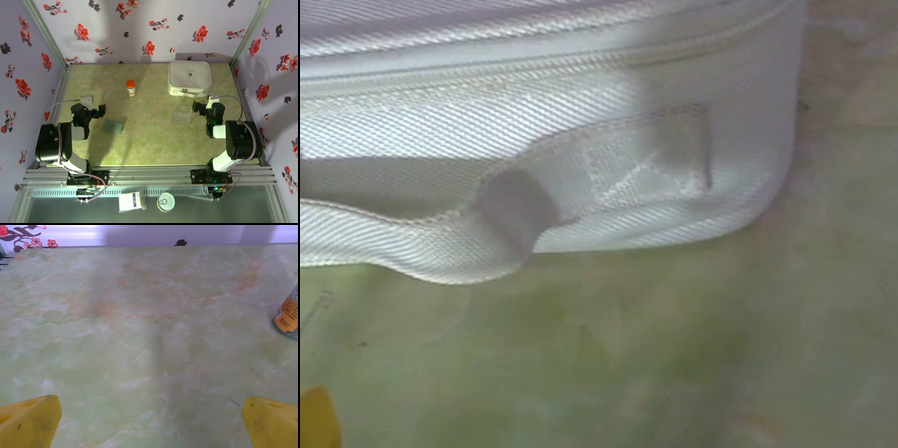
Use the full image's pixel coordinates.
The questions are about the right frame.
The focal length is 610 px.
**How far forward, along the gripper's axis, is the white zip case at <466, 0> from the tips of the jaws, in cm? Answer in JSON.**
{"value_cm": 7}

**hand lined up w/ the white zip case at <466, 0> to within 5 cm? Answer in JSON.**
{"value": false}

